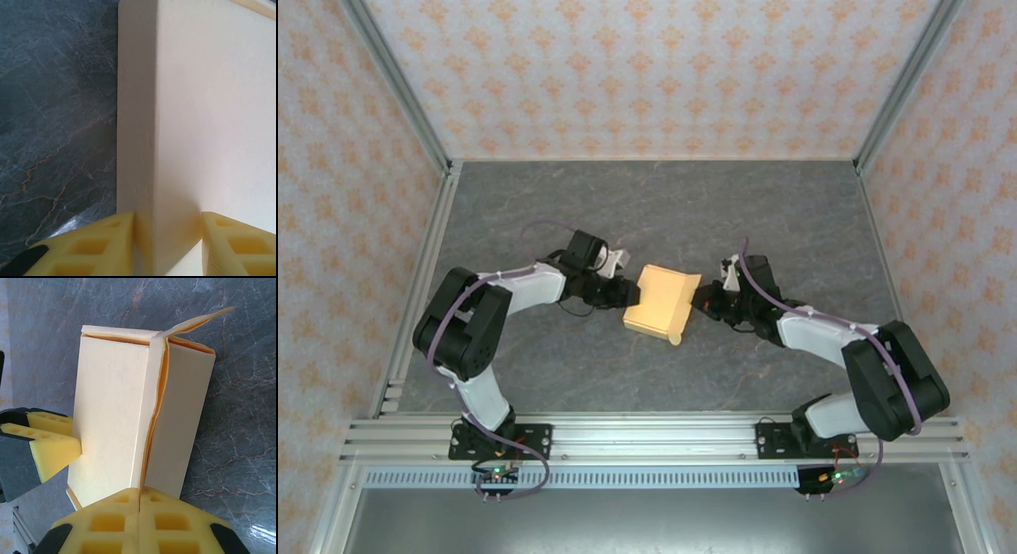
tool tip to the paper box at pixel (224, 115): 5.3 centimetres
